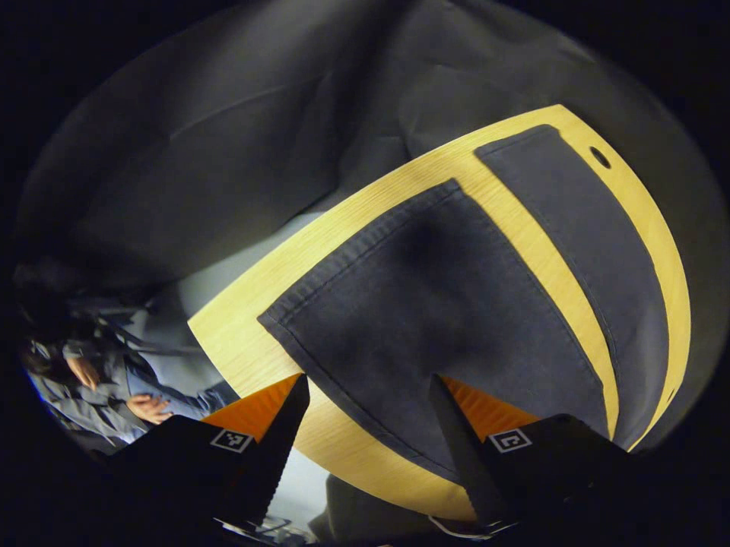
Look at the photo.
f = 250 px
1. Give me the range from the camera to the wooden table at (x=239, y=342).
approximately 0.185 metres
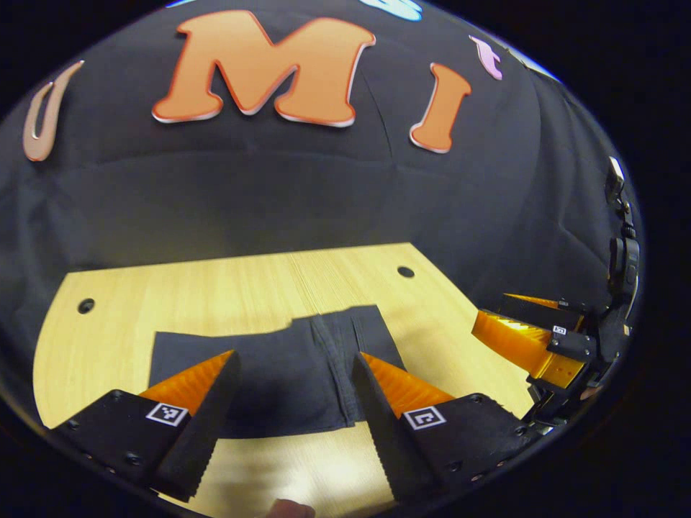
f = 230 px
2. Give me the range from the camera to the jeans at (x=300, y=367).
approximately 0.323 metres
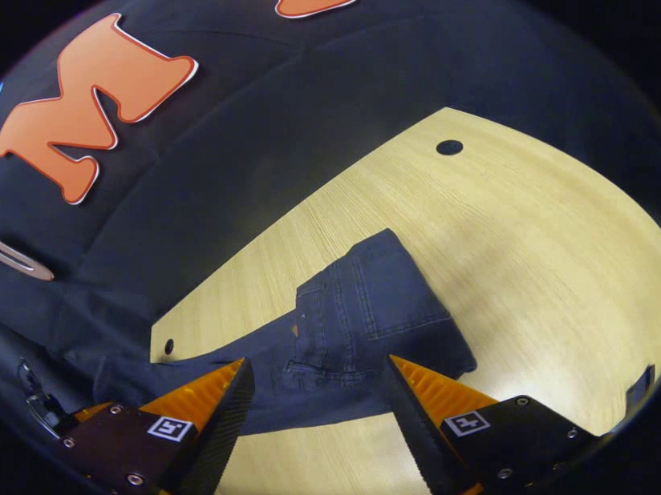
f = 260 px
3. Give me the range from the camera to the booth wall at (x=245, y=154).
approximately 0.412 metres
